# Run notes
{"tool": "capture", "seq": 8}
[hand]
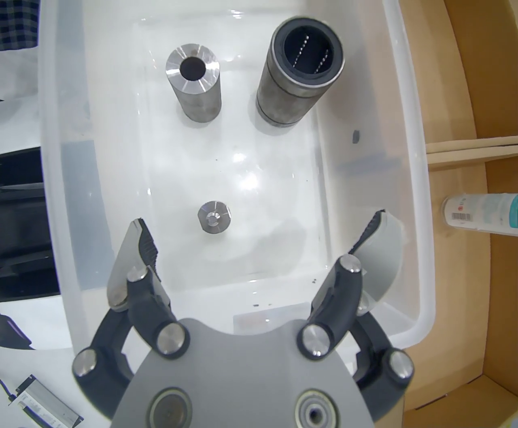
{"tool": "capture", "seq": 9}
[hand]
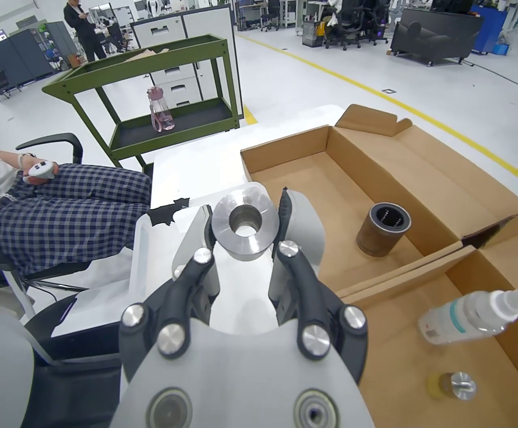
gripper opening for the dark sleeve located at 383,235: 5.3 cm
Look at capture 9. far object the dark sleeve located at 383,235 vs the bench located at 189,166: the bench
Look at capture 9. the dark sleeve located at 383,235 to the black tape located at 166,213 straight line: 30.9 cm
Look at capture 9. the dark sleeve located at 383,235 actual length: 8.5 cm
